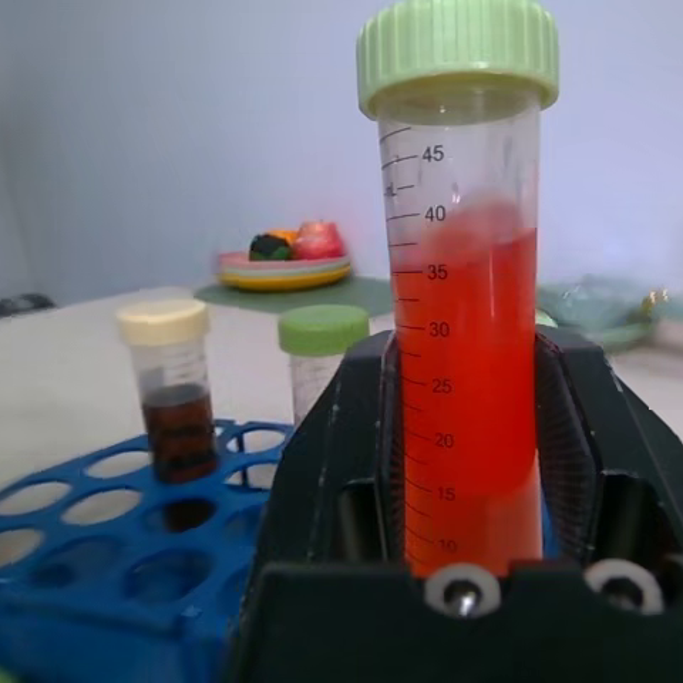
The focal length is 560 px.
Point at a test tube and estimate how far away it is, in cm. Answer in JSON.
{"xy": [162, 333], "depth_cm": 21.1}
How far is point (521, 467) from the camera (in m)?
0.100
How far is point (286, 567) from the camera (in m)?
0.058
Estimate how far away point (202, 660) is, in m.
0.157
